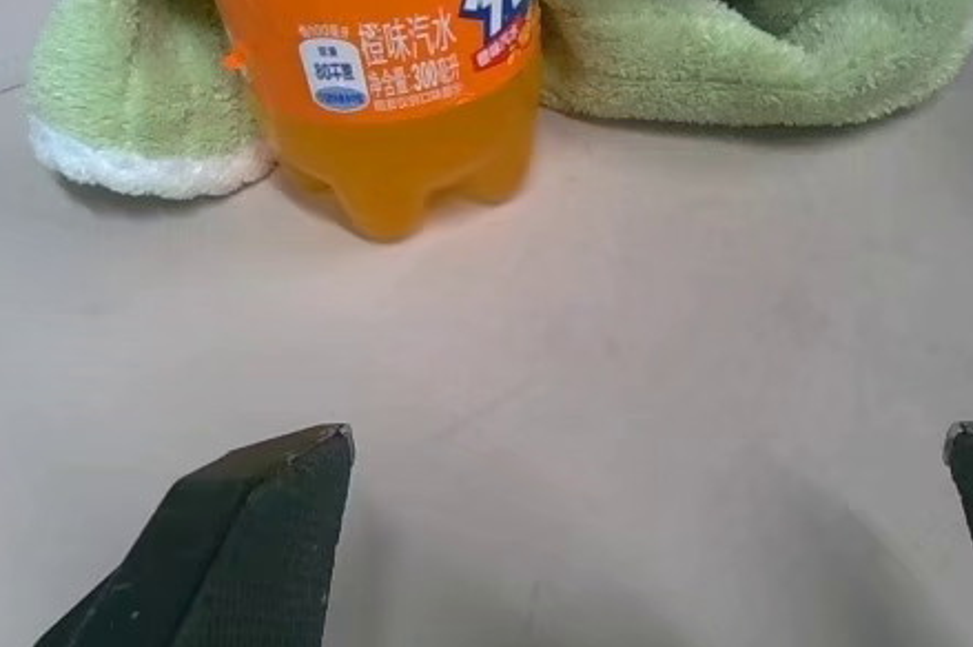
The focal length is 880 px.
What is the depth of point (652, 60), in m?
0.180
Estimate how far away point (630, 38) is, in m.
0.178
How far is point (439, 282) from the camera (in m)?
0.162
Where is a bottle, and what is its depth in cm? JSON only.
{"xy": [364, 27], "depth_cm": 14.0}
